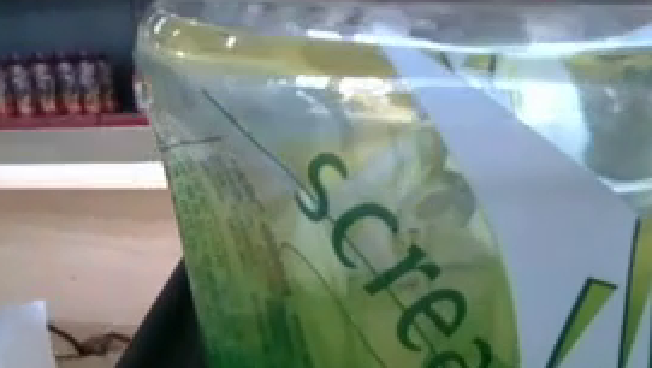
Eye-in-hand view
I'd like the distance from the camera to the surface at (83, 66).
About 7.8 ft.
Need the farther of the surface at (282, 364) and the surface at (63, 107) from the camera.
The surface at (63, 107).
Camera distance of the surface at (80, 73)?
About 7.8 ft.
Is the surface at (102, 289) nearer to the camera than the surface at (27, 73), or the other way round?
The surface at (102, 289).
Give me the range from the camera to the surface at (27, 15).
About 8.5 ft.
